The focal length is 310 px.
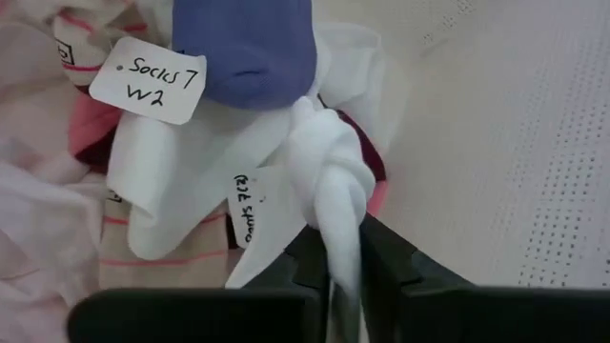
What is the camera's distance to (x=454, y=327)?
4.2 centimetres

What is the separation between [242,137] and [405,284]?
0.126 metres

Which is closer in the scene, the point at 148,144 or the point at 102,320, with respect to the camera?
the point at 102,320

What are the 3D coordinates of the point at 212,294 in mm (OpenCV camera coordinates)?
(-11, 14, 36)

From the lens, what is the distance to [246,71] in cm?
13.8

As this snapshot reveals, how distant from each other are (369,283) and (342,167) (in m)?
0.032

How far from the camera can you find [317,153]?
0.088 metres

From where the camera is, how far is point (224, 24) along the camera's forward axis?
0.131 metres

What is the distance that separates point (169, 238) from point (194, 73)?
0.243 feet

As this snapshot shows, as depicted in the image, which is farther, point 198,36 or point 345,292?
point 198,36

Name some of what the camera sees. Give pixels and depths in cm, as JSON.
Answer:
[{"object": "white sock", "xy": [329, 157], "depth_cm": 8.8}, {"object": "blue garment", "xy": [246, 43], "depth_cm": 13.8}, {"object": "paper tag", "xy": [148, 78], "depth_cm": 11.9}]

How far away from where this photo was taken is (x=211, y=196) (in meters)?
0.163

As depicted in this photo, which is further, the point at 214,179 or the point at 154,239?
the point at 214,179

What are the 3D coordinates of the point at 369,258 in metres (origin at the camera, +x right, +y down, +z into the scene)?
(0.016, 0.023, 0.081)

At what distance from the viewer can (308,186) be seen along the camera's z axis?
87mm

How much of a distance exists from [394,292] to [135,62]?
0.401ft

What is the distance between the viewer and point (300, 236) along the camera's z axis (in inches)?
3.31

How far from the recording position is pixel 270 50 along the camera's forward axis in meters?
0.147
